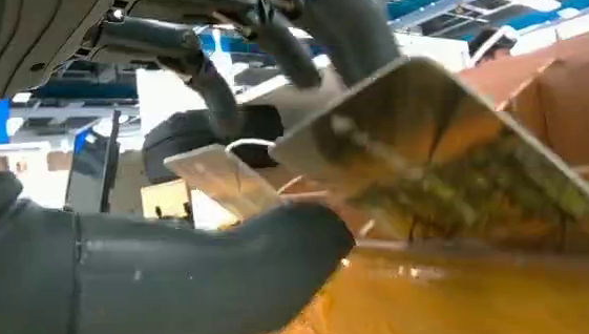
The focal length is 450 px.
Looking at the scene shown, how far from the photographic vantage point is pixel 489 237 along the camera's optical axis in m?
0.092

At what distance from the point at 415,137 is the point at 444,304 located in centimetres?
4.7

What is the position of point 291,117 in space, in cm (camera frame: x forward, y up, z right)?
(81.7, 9.1, -0.5)

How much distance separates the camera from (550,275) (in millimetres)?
79

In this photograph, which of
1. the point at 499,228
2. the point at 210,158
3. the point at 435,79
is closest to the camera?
the point at 435,79

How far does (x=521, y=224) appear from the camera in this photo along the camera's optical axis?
82 mm

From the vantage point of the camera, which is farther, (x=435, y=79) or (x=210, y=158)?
(x=210, y=158)

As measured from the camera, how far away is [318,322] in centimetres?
14.8

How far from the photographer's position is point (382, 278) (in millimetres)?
115

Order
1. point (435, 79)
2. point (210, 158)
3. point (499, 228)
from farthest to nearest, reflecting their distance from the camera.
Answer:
point (210, 158), point (499, 228), point (435, 79)

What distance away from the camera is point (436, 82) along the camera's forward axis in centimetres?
6.2

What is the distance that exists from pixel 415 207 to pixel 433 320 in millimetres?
31

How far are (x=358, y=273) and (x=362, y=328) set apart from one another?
0.020 meters

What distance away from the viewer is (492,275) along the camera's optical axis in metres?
0.089

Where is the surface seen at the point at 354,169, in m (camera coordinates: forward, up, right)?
(0.093, 0.000, 0.012)

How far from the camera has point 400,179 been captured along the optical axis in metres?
0.089

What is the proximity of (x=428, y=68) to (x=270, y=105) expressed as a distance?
0.712 metres

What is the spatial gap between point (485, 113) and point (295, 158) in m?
0.045

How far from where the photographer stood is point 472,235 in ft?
0.309

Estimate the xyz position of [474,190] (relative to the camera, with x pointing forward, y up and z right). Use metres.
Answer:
(0.081, -0.004, 0.033)

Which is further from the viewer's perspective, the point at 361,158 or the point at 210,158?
the point at 210,158
